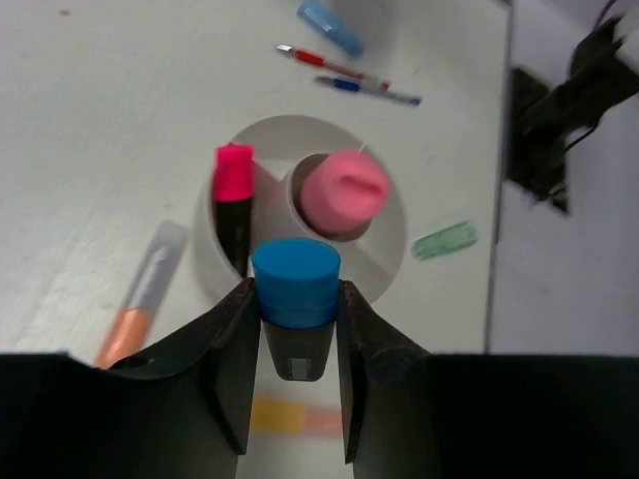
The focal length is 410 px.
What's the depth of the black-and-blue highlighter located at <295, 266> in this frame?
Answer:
127 millimeters
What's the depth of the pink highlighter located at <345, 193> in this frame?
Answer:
220 millimeters
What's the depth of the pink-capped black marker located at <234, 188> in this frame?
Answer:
246 millimeters
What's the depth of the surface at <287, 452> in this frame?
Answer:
309 millimeters
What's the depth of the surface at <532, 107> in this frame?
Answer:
541 millimeters
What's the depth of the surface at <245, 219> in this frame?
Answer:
256 millimeters
